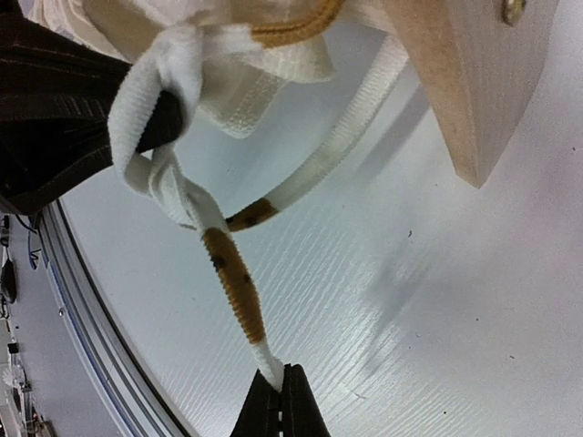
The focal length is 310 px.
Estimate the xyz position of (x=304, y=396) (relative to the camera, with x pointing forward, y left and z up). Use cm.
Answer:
(7.3, -0.5, -4.6)

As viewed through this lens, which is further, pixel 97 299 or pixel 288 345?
pixel 97 299

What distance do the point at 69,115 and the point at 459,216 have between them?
152 mm

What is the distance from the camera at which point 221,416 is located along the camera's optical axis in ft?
0.635

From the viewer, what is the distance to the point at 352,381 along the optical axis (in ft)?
0.486

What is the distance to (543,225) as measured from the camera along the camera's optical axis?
4.17 inches

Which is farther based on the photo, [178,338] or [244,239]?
[178,338]

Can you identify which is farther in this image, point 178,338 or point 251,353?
point 178,338

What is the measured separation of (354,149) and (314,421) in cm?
12.8

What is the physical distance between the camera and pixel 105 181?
295 mm

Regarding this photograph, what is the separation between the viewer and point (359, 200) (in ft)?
0.505

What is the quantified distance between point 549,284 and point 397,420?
0.330ft

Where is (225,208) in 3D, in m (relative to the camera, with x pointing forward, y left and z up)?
(0.200, 0.038, 0.007)

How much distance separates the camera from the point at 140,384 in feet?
0.765

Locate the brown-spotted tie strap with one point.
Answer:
[231,277]

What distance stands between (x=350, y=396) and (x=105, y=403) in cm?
28.2

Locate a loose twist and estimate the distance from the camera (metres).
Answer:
(172, 181), 0.086 metres

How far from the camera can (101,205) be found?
0.972 ft

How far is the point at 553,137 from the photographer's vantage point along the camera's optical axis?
103 mm
